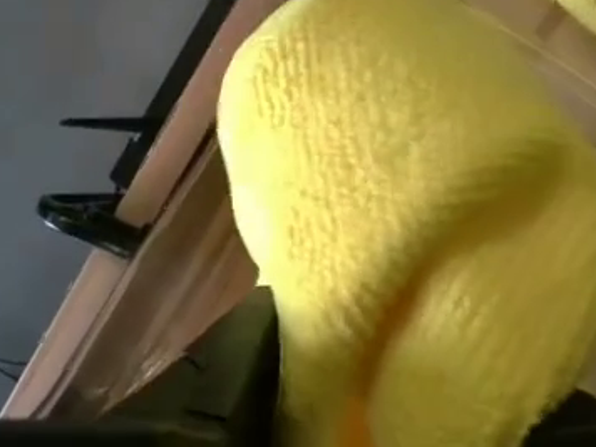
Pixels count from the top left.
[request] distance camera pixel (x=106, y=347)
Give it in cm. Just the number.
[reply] 27.5
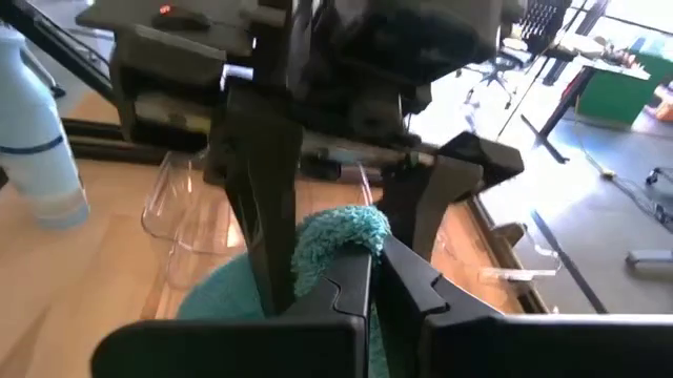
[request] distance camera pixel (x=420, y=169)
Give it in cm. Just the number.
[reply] 15.8
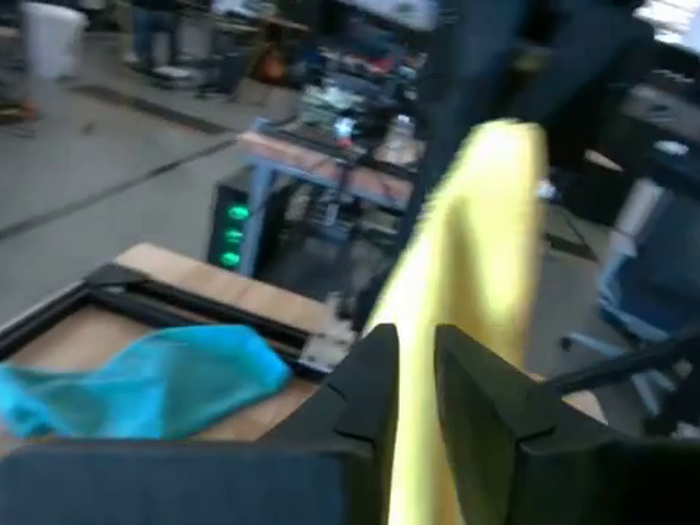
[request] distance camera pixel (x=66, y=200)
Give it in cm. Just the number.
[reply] 269.5
